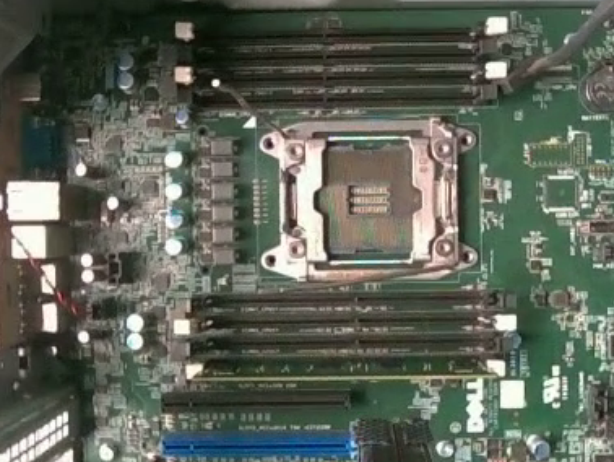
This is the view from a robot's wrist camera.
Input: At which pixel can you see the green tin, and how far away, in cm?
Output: green tin not visible
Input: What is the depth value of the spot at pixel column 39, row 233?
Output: approximately 29.3 centimeters
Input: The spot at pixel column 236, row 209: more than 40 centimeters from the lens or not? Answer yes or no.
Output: no
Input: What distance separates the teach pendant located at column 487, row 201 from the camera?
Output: can't see any teach pendant
